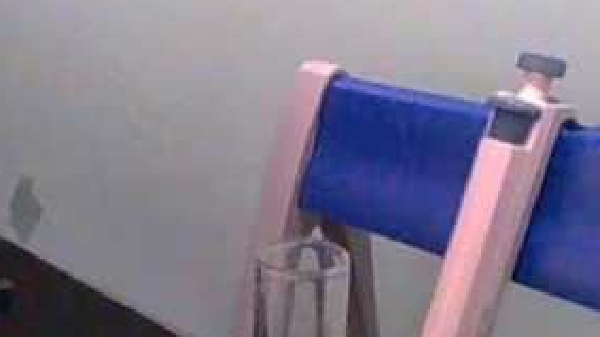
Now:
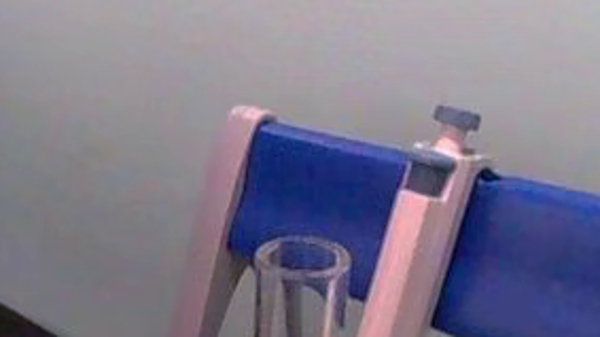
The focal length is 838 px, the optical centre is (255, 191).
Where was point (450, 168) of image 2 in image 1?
[535, 115]
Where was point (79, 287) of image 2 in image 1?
[139, 252]
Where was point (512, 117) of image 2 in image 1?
[589, 73]
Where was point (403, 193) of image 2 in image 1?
[486, 142]
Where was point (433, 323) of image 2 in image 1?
[514, 275]
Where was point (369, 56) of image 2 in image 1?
[440, 13]
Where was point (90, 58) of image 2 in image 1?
[151, 23]
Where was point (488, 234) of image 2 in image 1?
[572, 185]
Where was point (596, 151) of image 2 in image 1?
out of view
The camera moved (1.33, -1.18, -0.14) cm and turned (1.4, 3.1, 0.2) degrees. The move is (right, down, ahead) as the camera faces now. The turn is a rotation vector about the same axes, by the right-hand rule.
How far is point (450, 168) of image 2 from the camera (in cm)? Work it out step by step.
In image 1: (535, 115)
Lens distortion: small
Without the rotation = (535, 115) rotated by (-1.4, -3.1, -0.2) degrees = (485, 136)
Shift in x = 485 - 450 = 35 px
Pixels from centre = 485 - 255 = 230 px
Depth = (focal length * move right - pixels from centre * move ahead) / shift = (838 * 1.33 - 230 * (-0.14)) / 35 = (1114.54 - (-32.2)) / 35 = 1146.74 / 35 = 32.8 cm
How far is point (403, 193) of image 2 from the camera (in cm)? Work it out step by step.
In image 1: (486, 142)
Lens distortion: small
Without the rotation = (486, 142) rotated by (-1.4, -3.1, -0.2) degrees = (438, 162)
Shift in x = 438 - 403 = 35 px
Pixels from centre = 438 - 255 = 183 px
Depth = (focal length * move right - pixels from centre * move ahead) / shift = (838 * 1.33 - 183 * (-0.14)) / 35 = (1114.54 - (-25.62)) / 35 = 1140.16 / 35 = 32.6 cm
